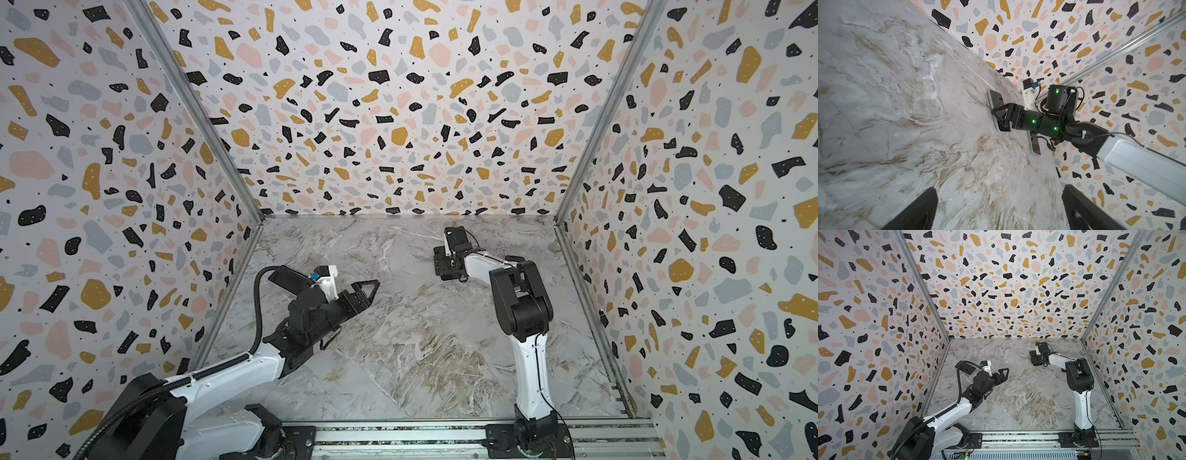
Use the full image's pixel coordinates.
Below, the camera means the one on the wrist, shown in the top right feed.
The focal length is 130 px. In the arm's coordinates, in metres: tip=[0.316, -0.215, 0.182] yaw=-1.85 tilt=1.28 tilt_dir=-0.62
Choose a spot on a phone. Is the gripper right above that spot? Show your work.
Phone: at (995, 103)
Going straight down, the gripper lands at: (908, 213)
Offset right in the image ≈ 0.151 m
Offset up in the image ≈ 0.299 m
Image right, in the arm's axes = (cos(yaw), sin(yaw)) = (cos(-1.85), sin(-1.85)) = (-0.276, -0.961)
Image up, in the arm's axes = (-sin(yaw), cos(yaw)) = (0.961, -0.276)
Move = offset right · image right + offset up · image up = 0.151 · (-0.276, -0.961) + 0.299 · (0.961, -0.276) = (0.246, -0.228) m
Goal = tip + move = (0.316, -0.215) + (0.246, -0.228) = (0.562, -0.443) m
Distance to move = √(0.246² + (-0.228)²) = 0.335 m
Lined up (within 0.02 m)? 0.335 ≥ 0.02, so no
